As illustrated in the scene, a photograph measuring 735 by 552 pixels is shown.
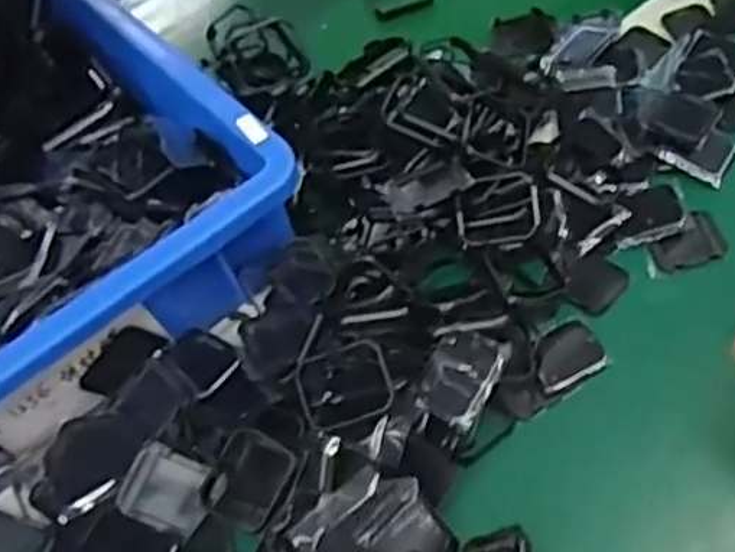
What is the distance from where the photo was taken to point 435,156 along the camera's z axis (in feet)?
1.466

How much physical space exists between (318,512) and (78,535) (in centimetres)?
11.3

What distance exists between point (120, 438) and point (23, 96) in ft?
0.785

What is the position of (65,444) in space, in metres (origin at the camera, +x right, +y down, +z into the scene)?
(-0.140, 0.082, 0.419)

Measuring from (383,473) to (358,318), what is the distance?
0.272 ft

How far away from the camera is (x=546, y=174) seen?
1.445 feet

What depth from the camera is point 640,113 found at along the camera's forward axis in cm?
46.8

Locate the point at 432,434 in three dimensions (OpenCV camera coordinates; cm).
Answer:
(3.1, 7.5, 37.8)

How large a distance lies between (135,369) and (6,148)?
0.194m

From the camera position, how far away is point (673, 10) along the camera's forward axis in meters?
0.522

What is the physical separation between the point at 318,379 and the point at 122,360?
0.103m

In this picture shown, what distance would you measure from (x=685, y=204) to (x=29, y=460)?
359 mm

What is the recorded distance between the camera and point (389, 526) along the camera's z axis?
354mm

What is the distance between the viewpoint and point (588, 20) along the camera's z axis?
0.534 meters

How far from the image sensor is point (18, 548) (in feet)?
1.352

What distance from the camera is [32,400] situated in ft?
1.343

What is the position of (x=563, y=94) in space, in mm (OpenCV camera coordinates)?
(119, -108, 482)

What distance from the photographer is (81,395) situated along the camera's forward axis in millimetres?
428
